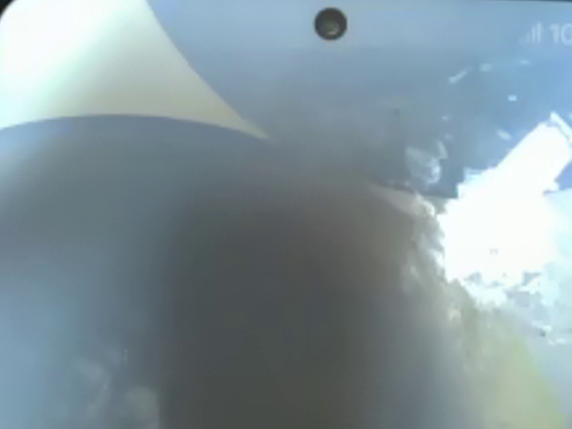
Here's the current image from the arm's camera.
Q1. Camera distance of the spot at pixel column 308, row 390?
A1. about 0.087 m

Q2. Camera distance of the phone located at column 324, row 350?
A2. about 0.088 m

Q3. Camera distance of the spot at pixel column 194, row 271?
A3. about 0.089 m

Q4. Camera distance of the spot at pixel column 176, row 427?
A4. about 0.087 m

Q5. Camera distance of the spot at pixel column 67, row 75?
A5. about 0.092 m

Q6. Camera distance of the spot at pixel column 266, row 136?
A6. about 0.090 m

